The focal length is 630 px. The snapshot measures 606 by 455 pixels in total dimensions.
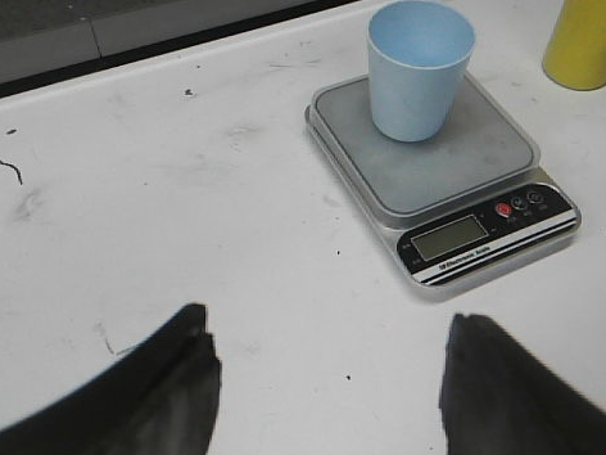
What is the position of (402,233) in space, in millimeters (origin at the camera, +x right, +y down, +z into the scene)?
(71, 4, 446)

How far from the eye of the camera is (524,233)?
1.465 ft

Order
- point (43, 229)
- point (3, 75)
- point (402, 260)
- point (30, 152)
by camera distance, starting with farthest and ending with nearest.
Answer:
point (3, 75), point (30, 152), point (43, 229), point (402, 260)

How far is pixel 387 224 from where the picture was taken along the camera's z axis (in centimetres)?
44.8

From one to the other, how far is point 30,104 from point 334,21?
294mm

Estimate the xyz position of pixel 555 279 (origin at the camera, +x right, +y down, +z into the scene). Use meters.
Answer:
(0.182, 0.038, 0.447)

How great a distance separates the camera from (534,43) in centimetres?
61.2

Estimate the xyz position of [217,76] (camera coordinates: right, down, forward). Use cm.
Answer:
(-7.8, -13.9, 58.1)

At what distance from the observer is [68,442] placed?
74mm

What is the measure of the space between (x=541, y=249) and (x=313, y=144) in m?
0.20

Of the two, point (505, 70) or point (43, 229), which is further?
point (505, 70)

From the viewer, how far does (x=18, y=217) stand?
486 mm

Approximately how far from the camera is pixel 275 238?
1.546 feet

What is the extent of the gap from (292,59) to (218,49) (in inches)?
2.81

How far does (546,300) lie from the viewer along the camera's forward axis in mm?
436

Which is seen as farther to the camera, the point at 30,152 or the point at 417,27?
the point at 30,152

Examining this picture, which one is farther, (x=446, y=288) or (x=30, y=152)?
(x=30, y=152)

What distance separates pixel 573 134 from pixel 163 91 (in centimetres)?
36.3

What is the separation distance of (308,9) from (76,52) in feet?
0.75

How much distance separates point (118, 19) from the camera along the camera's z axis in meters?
0.56

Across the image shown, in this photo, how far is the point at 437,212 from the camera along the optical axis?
0.45 meters

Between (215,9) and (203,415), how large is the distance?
542mm

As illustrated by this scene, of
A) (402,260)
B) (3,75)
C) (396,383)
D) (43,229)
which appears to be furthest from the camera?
(3,75)
